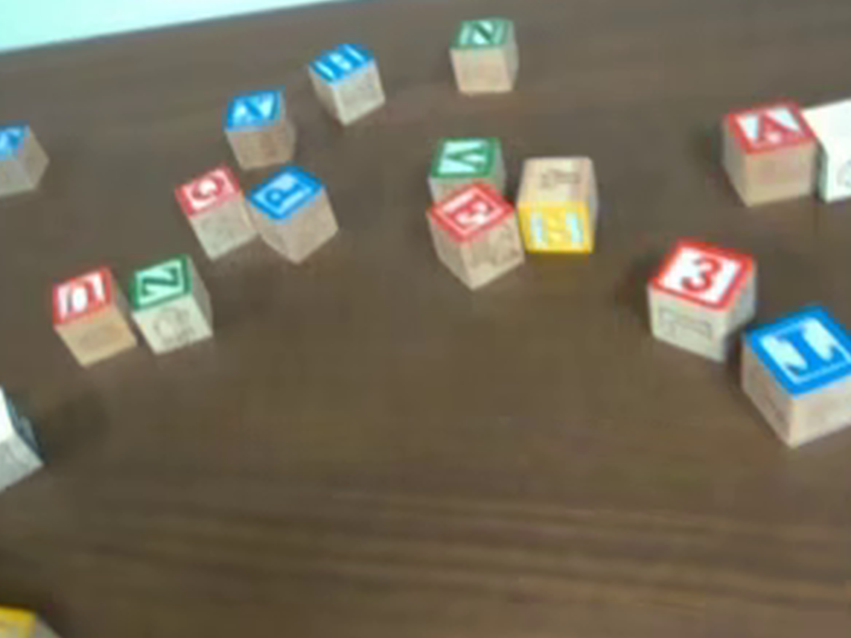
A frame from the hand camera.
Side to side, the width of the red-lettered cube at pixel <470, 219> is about 4.0 cm.
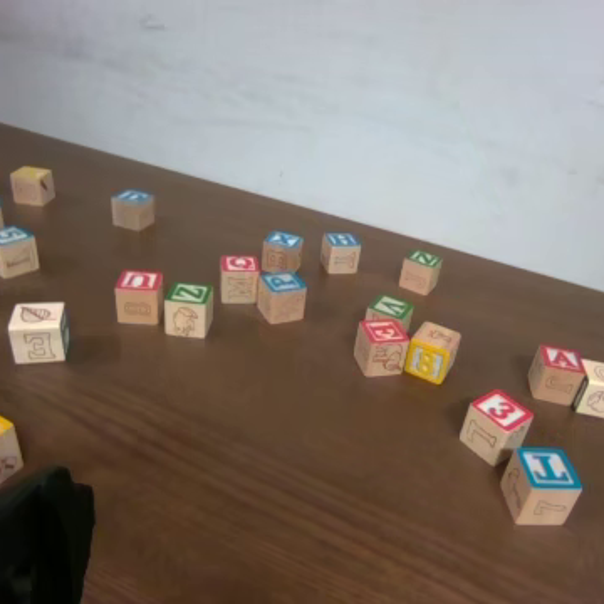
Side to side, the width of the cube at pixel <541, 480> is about 4.3 cm.
